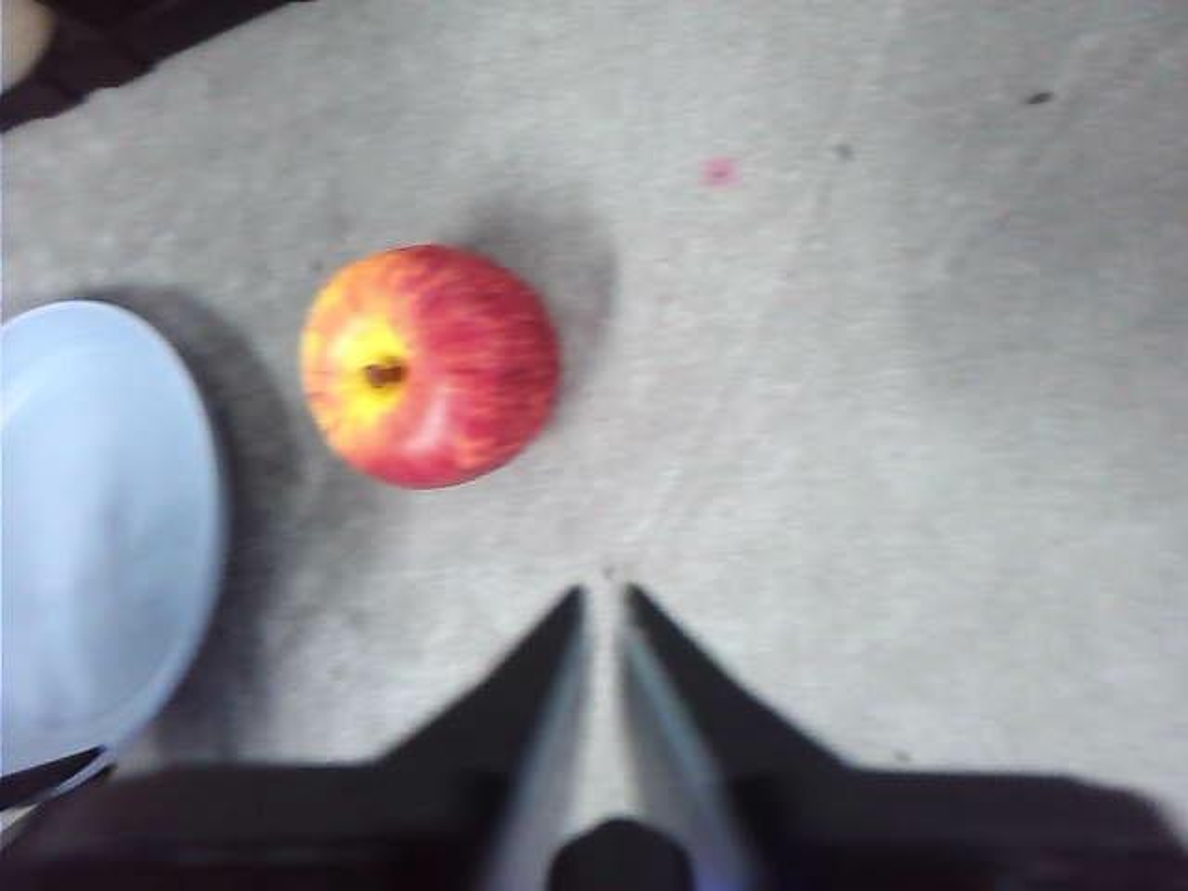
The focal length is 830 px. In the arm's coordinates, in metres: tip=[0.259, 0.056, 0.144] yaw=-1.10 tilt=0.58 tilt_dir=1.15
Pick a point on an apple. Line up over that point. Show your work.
Apple: at (431, 357)
Going straight down, the gripper lands at: (773, 557)
Gap right in the picture ~ -0.081 m
Gap up in the picture ~ 0.056 m
Picture right, in the arm's axes = (cos(yaw), sin(yaw)) = (cos(-1.10), sin(-1.10)) = (0.454, -0.891)
Picture up, in the arm's axes = (-sin(yaw), cos(yaw)) = (0.891, 0.454)
Move = gap right * picture right + gap up * picture up = -0.081 * (0.454, -0.891) + 0.056 * (0.891, 0.454) = (0.013, 0.098) m
Goal = tip + move = (0.259, 0.056) + (0.013, 0.098) = (0.272, 0.154) m
Length of the move = sqrt(0.013**2 + 0.098**2) = 0.099 m
Lined up already (within 0.02 m)? 0.099 >= 0.02, so no
